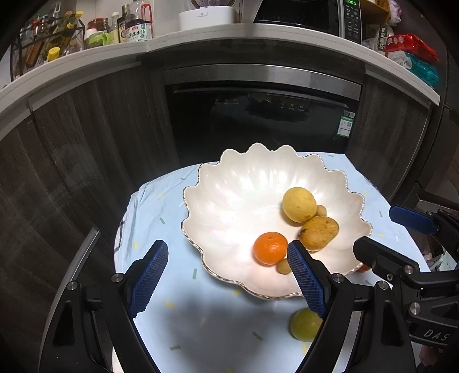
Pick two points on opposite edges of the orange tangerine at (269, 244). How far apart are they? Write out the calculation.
Physical size ≈ 4.5 cm
Edges: (266, 266), (271, 231)
Apparent size = √((271 − 266)² + (266 − 231)²) = 35 px
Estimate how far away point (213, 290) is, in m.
0.208
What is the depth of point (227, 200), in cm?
30.2
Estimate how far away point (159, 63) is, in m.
0.395
